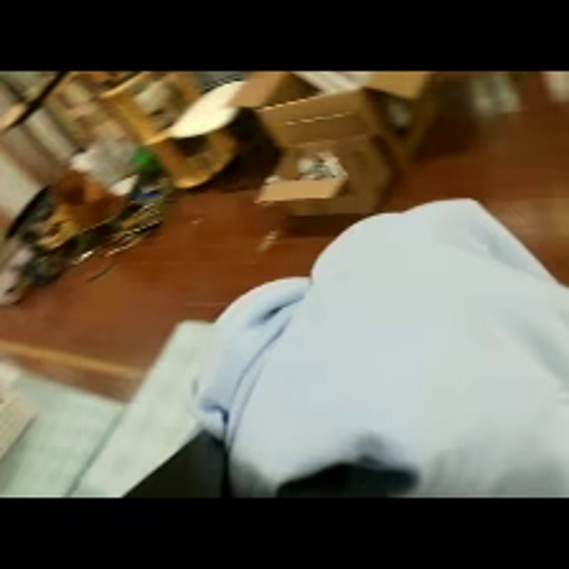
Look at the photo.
Estimate the true distance between pixel (x=130, y=359) and pixel (x=138, y=285). [feet] Number only. 1.5
distance from camera to pixel (x=257, y=265)? [feet] Number only. 7.3
If you stretched a string from pixel (x=402, y=90) straight to pixel (x=138, y=328), how long would it be? [feet] Number only. 4.3
Is pixel (x=402, y=90) further away from the camera than pixel (x=128, y=161)? No
How far are pixel (x=229, y=209) and pixel (x=128, y=161) from each other? [feet] Number only. 2.6
What depth does the camera see pixel (x=130, y=359) at? [feet] Number only. 7.3
